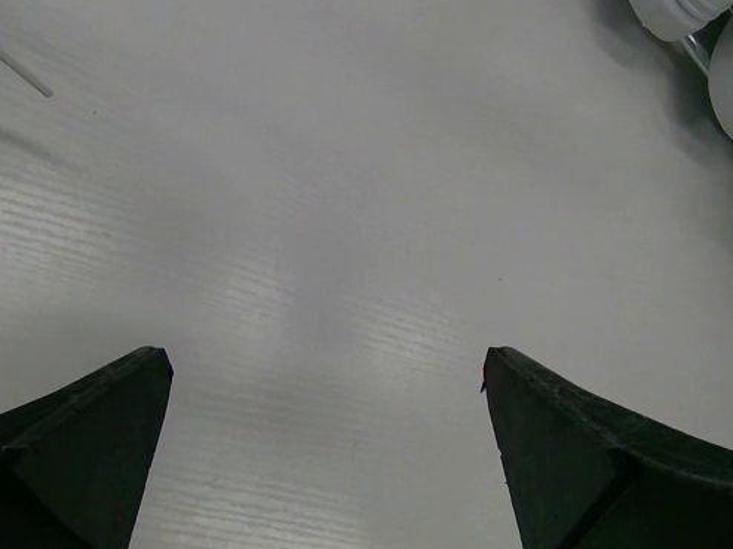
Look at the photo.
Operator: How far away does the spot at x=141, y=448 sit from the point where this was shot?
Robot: ~12.9 centimetres
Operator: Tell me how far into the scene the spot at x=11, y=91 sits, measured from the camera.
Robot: ~22.5 centimetres
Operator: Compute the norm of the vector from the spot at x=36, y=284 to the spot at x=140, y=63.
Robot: ~10.4 centimetres
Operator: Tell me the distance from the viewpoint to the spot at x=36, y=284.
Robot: ~22.7 centimetres
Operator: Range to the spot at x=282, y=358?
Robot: ~27.7 centimetres
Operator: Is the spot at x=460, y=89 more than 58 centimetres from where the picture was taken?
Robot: no
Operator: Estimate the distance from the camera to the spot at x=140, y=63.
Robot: ~24.9 centimetres
